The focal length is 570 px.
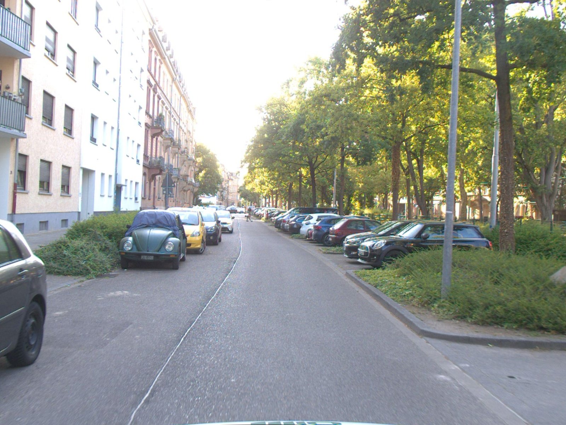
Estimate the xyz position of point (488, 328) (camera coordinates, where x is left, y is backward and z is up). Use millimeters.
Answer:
(-2818, -7945, -1512)

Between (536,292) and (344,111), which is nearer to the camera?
(536,292)

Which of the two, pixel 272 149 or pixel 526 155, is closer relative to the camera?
pixel 526 155

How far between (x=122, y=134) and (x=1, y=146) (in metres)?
20.6

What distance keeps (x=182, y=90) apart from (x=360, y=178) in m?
27.2

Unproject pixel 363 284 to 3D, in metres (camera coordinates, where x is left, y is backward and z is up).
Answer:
(-1.72, -12.30, -1.47)

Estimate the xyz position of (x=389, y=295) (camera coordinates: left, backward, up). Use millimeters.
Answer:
(-1916, -10384, -1435)

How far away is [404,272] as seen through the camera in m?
12.3

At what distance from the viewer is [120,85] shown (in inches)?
1574

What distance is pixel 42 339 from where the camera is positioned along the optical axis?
18.6 ft

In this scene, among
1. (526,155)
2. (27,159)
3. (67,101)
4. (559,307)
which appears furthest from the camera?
(526,155)

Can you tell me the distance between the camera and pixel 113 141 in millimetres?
37015

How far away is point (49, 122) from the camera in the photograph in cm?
2456

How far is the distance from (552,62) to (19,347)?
35.7ft

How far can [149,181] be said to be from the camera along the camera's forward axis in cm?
5467

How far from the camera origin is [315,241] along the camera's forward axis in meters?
32.8

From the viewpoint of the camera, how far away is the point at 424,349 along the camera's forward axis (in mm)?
6679

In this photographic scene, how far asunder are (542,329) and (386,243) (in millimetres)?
8236

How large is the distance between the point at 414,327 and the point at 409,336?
26.2 inches

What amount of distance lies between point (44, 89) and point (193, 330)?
62.6ft

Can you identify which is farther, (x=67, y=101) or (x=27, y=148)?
(x=67, y=101)

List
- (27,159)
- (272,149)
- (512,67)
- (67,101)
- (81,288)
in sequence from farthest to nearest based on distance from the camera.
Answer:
(272,149) > (67,101) > (27,159) > (512,67) > (81,288)

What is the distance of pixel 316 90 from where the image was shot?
23.9 meters
